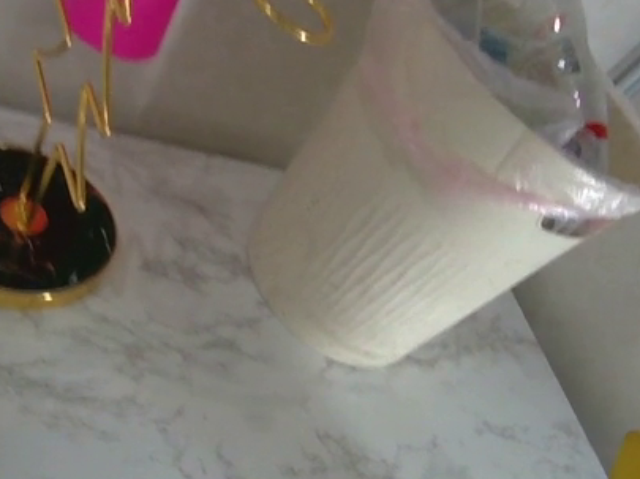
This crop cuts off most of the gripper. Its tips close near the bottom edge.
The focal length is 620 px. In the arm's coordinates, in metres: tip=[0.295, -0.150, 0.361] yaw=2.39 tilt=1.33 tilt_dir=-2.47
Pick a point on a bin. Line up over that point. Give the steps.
Bin: pixel (422, 222)
Spot straight below the gripper: below the picture
Offset right in the picture ≈ 0.193 m
Offset up in the picture ≈ 0.309 m
Picture right, in the arm's axes = (cos(yaw), sin(yaw)) = (cos(2.39), sin(2.39)) = (-0.731, 0.683)
Picture up, in the arm's axes = (-sin(yaw), cos(yaw)) = (-0.683, -0.731)
Move = offset right × picture right + offset up × picture up = 0.193 × (-0.731, 0.683) + 0.309 × (-0.683, -0.731) = (-0.352, -0.094) m
New position = tip + move = (0.295, -0.150) + (-0.352, -0.094) = (-0.057, -0.244) m
Length of the move = √((-0.352)² + (-0.094)²) = 0.364 m
Lined up before the move (within 0.02 m)? 0.364 ≥ 0.02, so no
